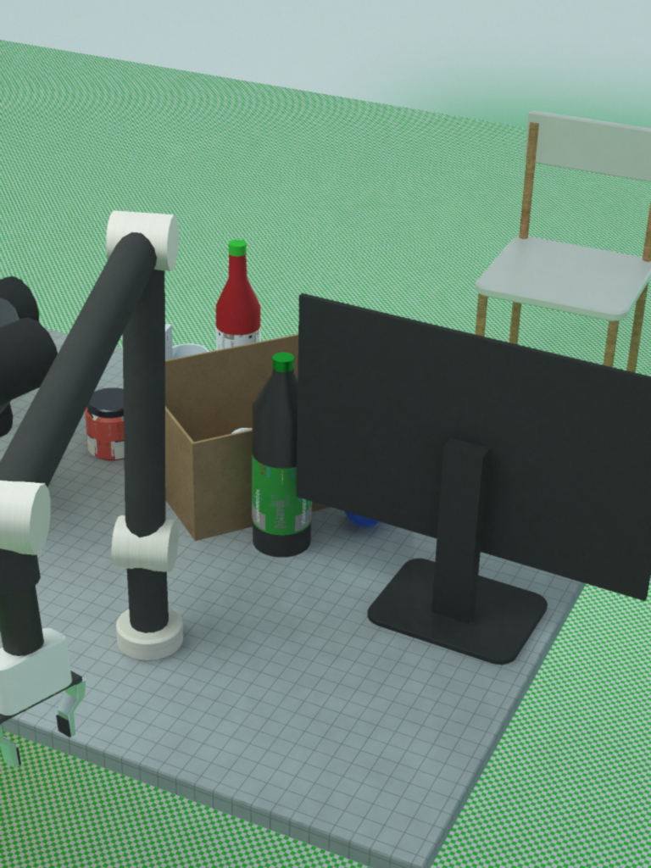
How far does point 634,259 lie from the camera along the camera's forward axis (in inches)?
170.83

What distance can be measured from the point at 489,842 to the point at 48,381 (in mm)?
1788

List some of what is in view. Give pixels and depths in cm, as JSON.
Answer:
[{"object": "jar", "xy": [106, 424], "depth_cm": 235.8}, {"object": "monitor", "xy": [474, 466], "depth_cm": 190.7}]

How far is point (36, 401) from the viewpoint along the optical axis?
4.901 ft

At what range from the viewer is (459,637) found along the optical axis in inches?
78.87

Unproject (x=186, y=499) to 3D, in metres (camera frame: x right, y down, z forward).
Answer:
(-0.208, 0.098, 2.200)

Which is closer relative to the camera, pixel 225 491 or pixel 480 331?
pixel 225 491

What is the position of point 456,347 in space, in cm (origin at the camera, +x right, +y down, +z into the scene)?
(16.7, -11.0, 187.0)

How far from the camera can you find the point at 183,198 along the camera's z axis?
592.2 centimetres

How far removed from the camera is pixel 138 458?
1842mm

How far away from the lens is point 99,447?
2.38 m

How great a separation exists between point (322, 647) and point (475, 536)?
257mm

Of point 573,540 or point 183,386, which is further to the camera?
point 183,386

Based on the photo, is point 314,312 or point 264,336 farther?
point 264,336

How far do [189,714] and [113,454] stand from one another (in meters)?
0.63

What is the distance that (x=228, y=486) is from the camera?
2.19 metres

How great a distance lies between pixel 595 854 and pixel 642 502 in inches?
52.22

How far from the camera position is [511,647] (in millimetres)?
1988
